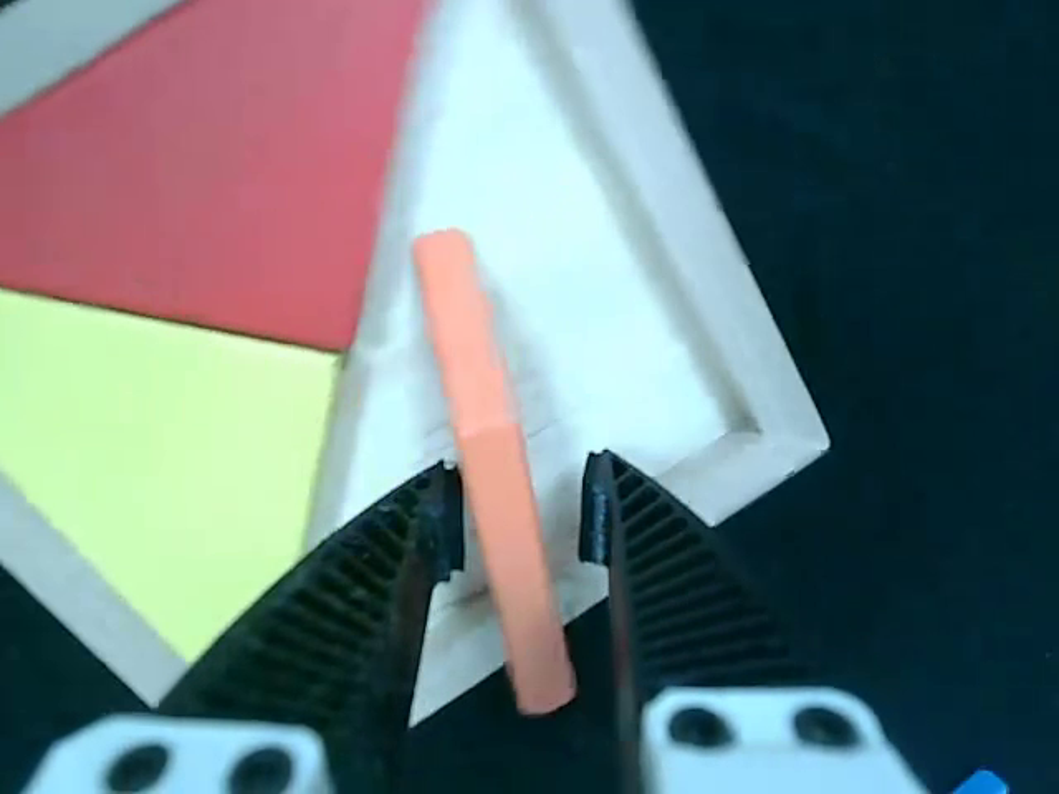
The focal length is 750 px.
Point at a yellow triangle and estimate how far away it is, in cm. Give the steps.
Pixel: (151, 465)
Endpoints: (117, 591), (169, 325)
Apparent span = sqrt((169 - 117)**2 + (591 - 325)**2) = 271 px
True span ~ 4.5 cm
Depth = focal length * true span / apparent span = 750 * 4.5 / 271 = 12.5 cm
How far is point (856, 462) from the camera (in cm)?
15.0
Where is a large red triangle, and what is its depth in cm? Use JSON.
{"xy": [217, 134], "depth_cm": 10.8}
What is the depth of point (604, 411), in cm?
13.4
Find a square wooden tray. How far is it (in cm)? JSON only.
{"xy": [687, 248], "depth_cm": 12.8}
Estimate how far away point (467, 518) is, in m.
0.133
